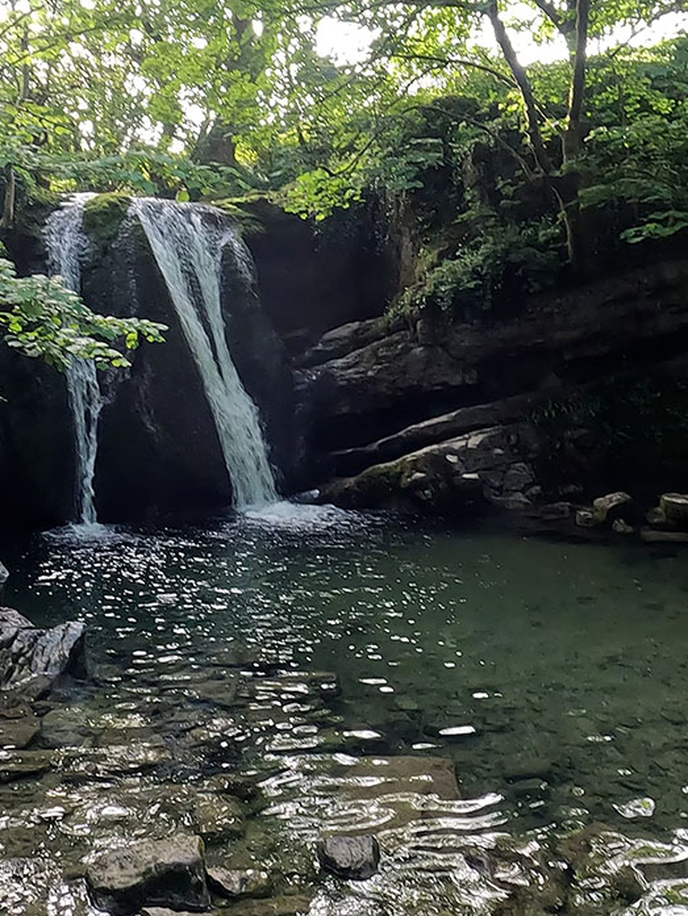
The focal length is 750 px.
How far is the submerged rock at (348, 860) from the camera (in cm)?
358.8
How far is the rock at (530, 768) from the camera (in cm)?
454.7
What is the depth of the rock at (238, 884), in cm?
344.3
